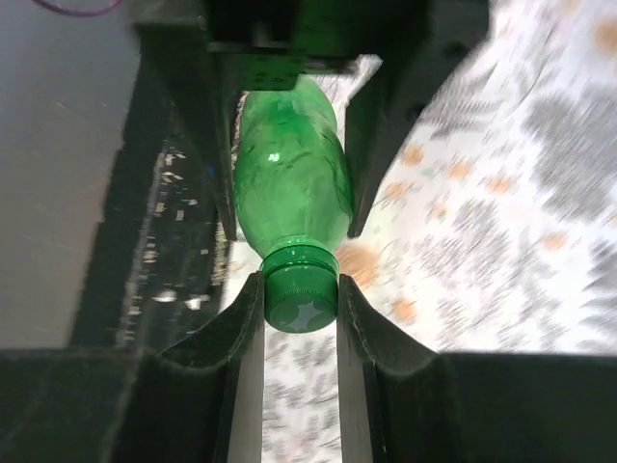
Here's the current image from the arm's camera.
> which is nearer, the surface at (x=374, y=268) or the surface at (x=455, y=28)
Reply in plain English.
Should be the surface at (x=455, y=28).
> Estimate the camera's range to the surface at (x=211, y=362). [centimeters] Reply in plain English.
About 6.9 cm.
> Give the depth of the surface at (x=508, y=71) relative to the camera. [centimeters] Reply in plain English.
Around 35.2 cm.
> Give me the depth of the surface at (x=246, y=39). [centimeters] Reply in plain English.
It's 15.2 cm away.
